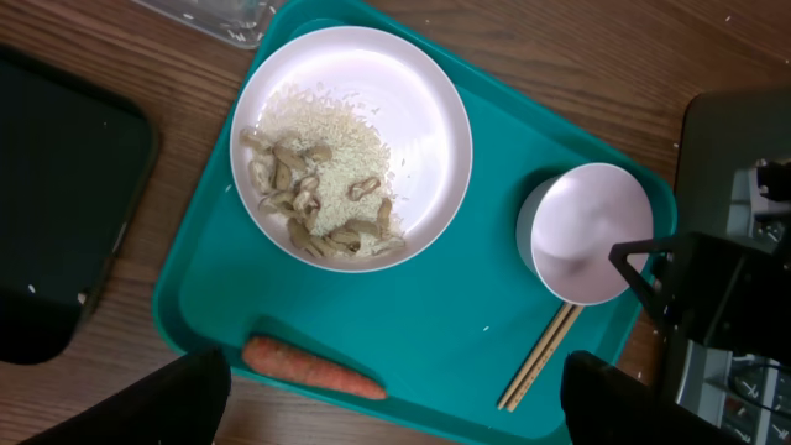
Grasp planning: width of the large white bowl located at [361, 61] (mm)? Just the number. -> 186
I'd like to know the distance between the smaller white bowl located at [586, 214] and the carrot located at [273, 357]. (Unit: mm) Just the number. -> 301
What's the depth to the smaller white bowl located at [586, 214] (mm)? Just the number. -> 375
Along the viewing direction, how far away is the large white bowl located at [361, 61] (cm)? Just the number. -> 31.1
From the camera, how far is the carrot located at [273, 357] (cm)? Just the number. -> 30.4
